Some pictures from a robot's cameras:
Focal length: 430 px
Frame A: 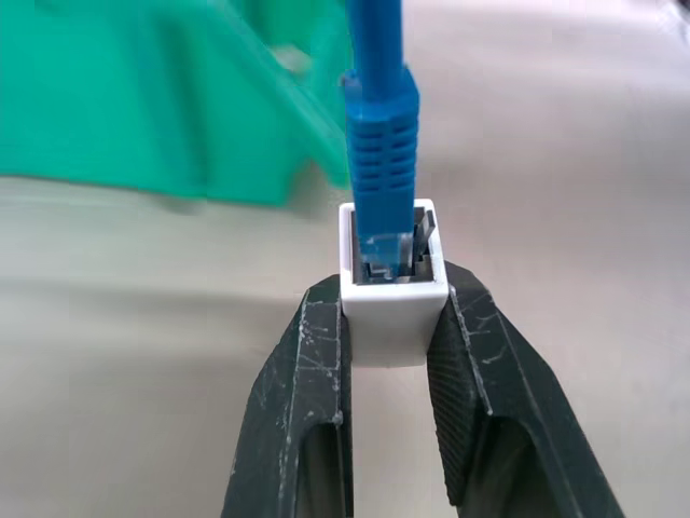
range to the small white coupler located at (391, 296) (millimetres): 73
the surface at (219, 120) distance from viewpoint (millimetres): 130
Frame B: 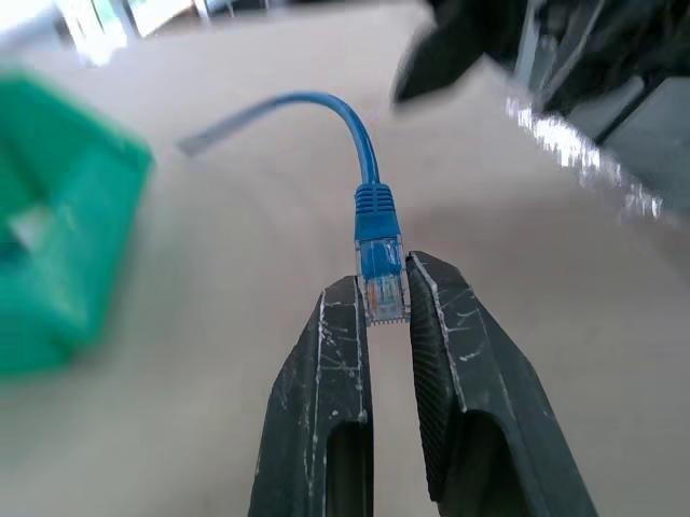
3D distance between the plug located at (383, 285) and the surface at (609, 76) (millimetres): 89
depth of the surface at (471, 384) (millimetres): 60
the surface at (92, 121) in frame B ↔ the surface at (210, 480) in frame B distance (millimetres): 165
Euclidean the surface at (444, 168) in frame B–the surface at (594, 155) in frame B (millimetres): 79
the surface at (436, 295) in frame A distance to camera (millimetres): 73
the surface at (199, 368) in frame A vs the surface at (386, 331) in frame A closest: surface at (386, 331) in frame A
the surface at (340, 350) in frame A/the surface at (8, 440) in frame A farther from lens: surface at (8, 440) in frame A
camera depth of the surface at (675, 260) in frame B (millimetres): 159
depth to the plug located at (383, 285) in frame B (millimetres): 94
